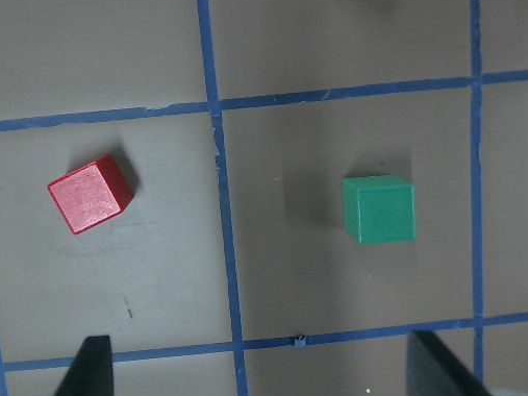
Based on the wrist camera, what up or down move of the end effector aligns it with the red block at pixel column 92, row 194? Tell me briefly.
Answer: Just 0.5 inches up.
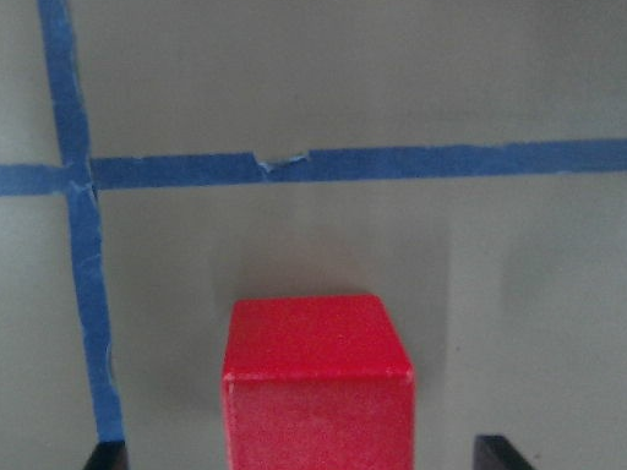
Based on the wrist camera, what up or down move of the end effector aligns it with the red block at pixel column 317, row 377? Tell me briefly.
Answer: Just 1.0 inches up.
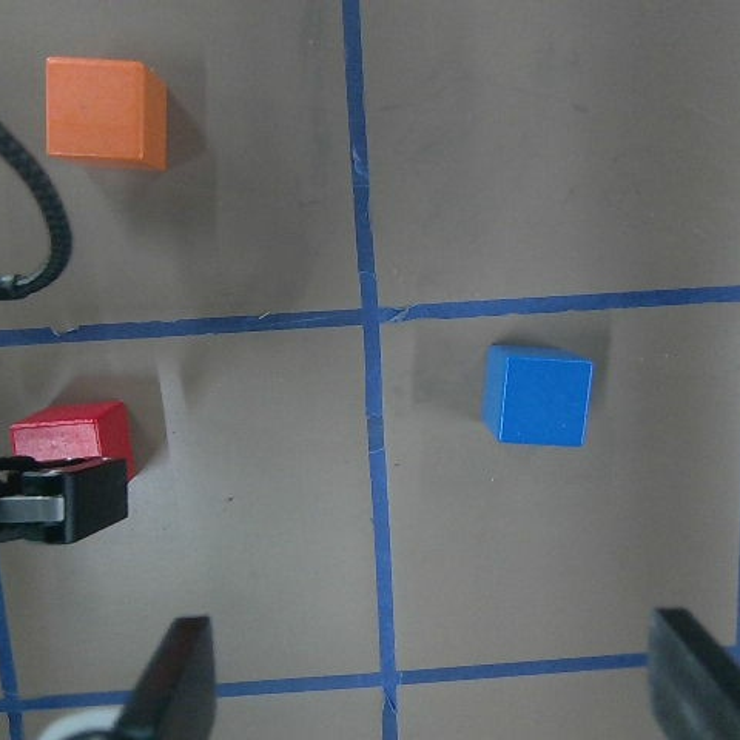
Based on the wrist camera, what up or down move of the end effector aligns it with the blue block at pixel column 535, row 400? Tell me briefly.
Answer: Just 0.8 inches up.
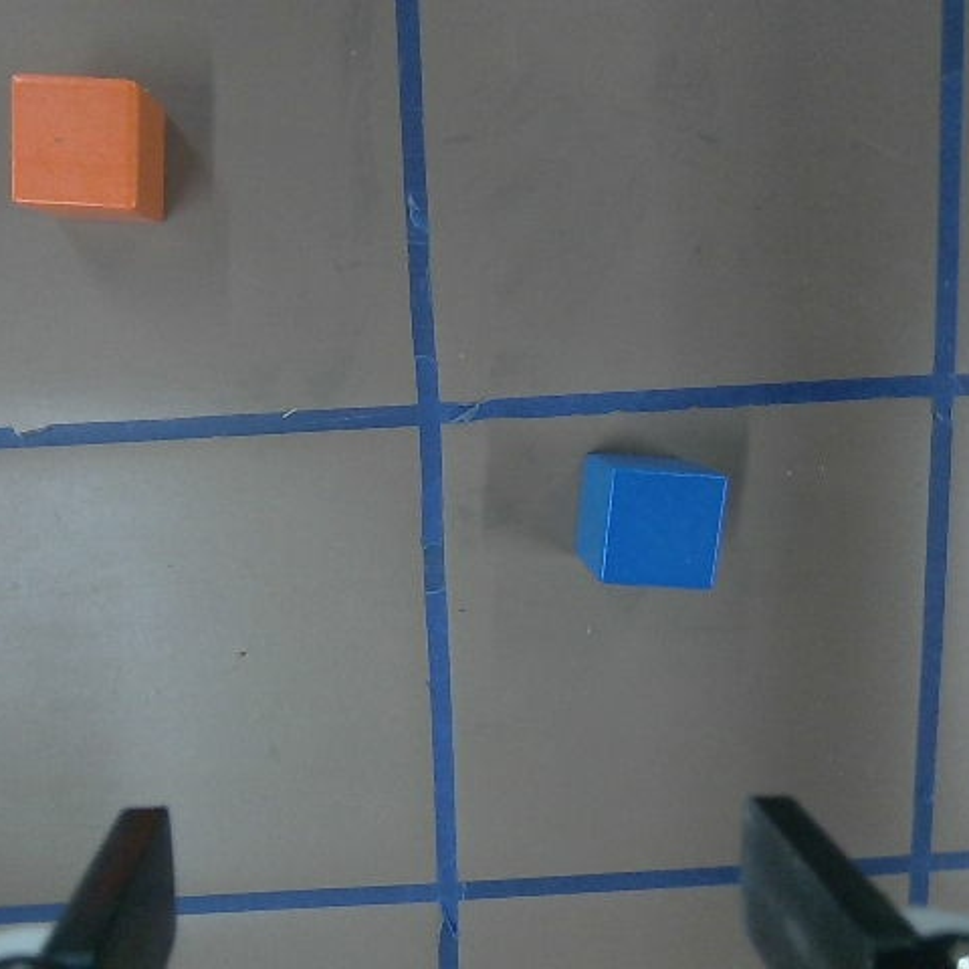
Based on the wrist camera, what up or down move of the end effector aligns it with the blue block at pixel column 649, row 509? Tell me briefly.
Answer: Just 1.1 inches up.
